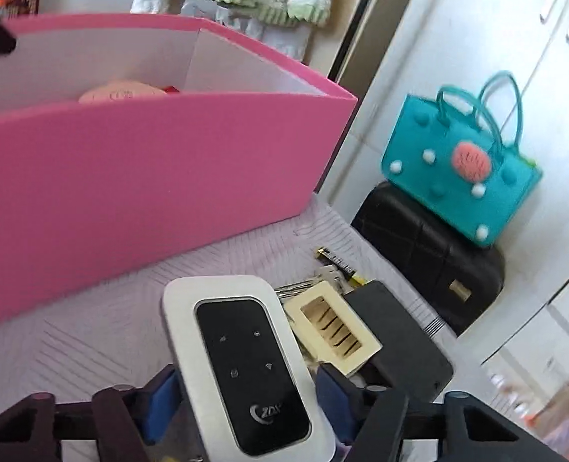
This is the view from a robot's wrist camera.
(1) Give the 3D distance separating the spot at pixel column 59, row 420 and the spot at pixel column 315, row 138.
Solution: distance from the spot at pixel column 59, row 420 to the spot at pixel column 315, row 138 is roughly 8.7 in
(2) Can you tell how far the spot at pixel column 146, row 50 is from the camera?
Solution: From where the picture was taken, the spot at pixel column 146, row 50 is about 12.5 in away.
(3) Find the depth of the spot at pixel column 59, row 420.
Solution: The range from the camera to the spot at pixel column 59, row 420 is 2.7 in.
